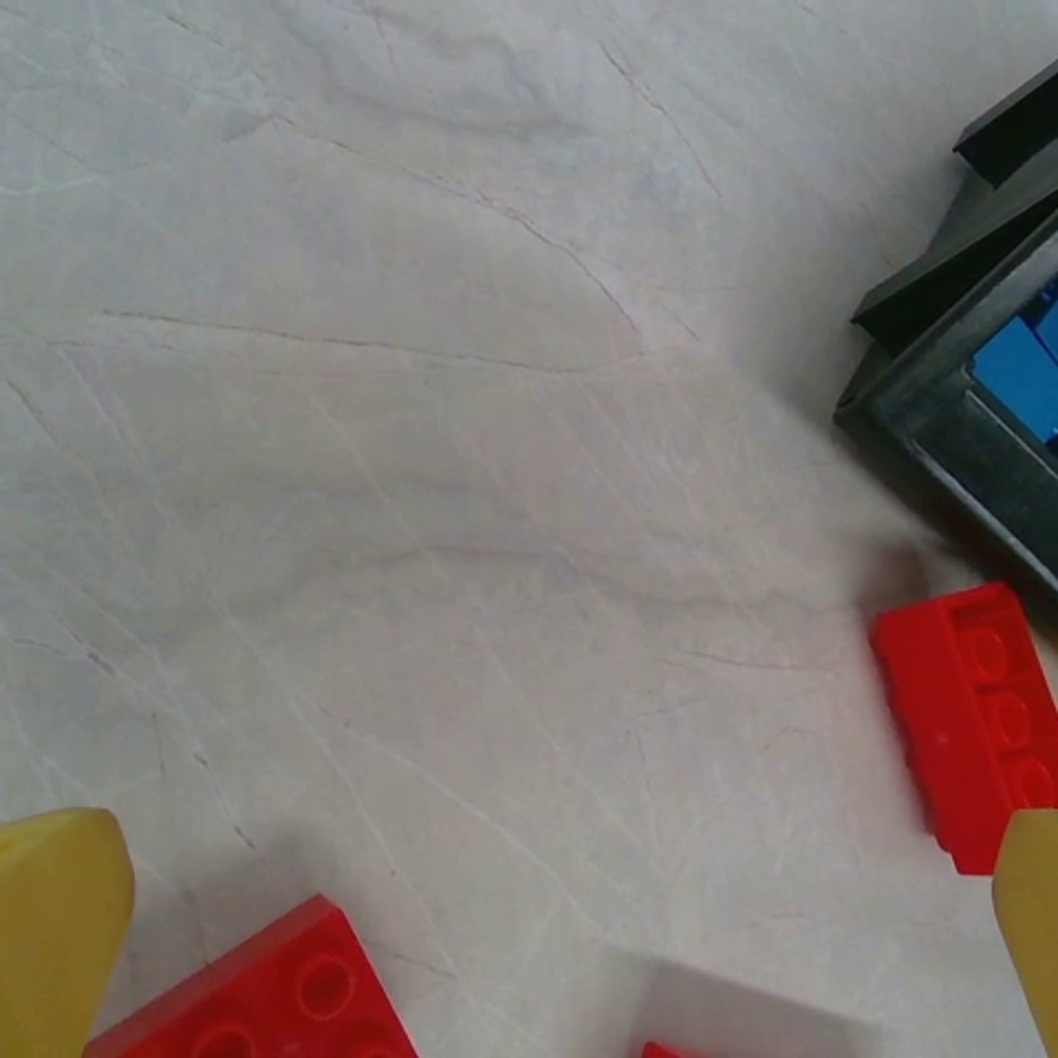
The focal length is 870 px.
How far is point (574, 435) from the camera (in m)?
0.200
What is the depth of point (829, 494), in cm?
22.8
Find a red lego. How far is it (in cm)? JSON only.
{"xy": [968, 693], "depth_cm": 19.6}
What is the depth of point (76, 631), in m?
0.148
